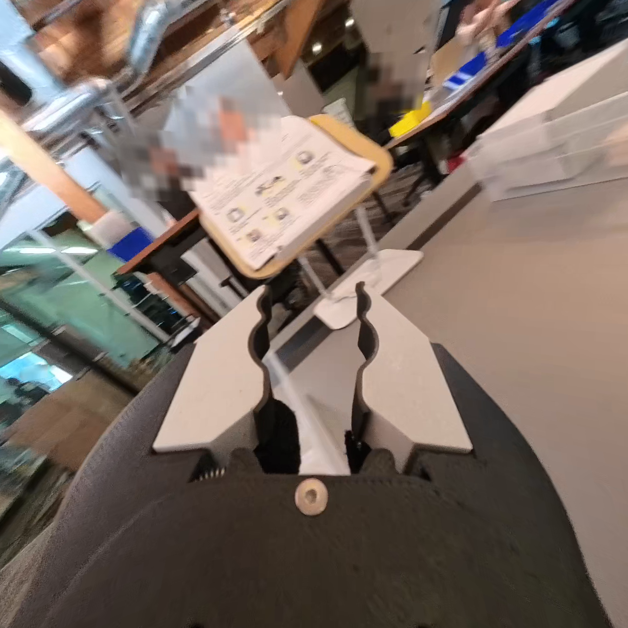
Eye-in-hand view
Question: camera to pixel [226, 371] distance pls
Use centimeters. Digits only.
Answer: 8.1

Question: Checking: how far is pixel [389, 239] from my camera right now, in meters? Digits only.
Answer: 0.661

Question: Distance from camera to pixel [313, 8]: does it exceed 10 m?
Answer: no

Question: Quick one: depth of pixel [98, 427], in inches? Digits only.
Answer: 102.6

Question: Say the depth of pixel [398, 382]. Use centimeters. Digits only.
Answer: 7.7

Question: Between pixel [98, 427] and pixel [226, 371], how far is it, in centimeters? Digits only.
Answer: 346.9

